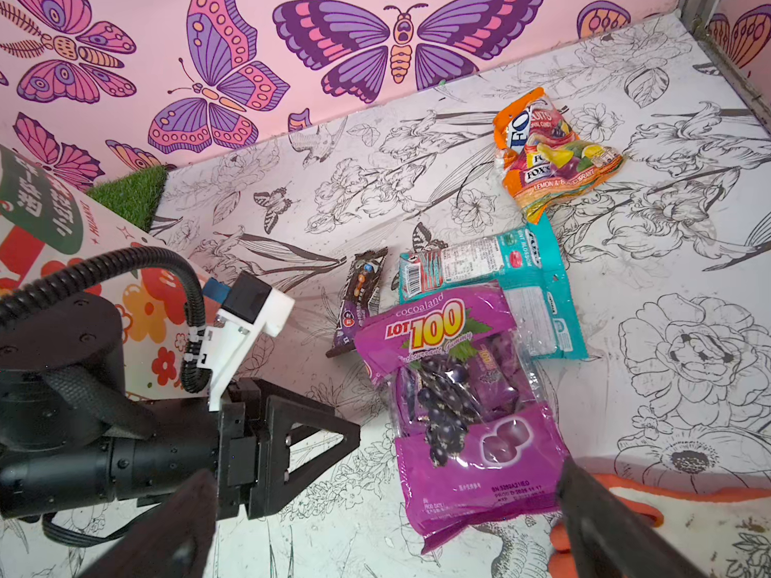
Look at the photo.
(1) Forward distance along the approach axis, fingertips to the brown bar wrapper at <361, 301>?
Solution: About 278 mm.
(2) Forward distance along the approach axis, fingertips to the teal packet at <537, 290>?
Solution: About 226 mm.
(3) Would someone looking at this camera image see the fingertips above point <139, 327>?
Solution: No.
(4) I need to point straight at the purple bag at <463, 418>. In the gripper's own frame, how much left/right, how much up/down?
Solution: Right by 53 mm and down by 99 mm.
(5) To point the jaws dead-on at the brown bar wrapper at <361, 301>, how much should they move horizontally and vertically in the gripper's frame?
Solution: Left by 31 mm and down by 91 mm.
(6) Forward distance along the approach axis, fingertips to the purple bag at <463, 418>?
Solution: About 124 mm.
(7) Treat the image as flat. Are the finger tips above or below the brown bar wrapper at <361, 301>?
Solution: Below.
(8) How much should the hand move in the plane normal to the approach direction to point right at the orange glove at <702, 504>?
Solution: Right by 203 mm and down by 126 mm.
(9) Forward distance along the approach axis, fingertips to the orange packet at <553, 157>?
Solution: About 319 mm.
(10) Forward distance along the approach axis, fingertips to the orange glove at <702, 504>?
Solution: About 83 mm.
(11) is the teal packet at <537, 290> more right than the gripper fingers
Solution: Yes.
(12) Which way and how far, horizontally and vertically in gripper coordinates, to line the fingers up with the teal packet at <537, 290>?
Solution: Right by 137 mm and down by 53 mm.
